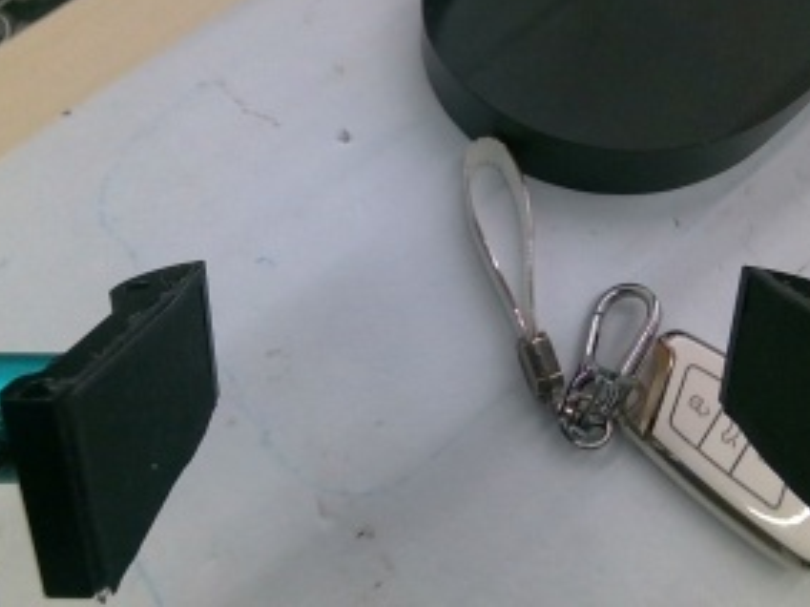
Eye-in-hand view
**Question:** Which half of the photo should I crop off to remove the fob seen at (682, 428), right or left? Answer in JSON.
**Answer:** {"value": "right"}

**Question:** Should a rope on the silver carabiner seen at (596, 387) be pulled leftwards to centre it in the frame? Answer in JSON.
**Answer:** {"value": "yes"}

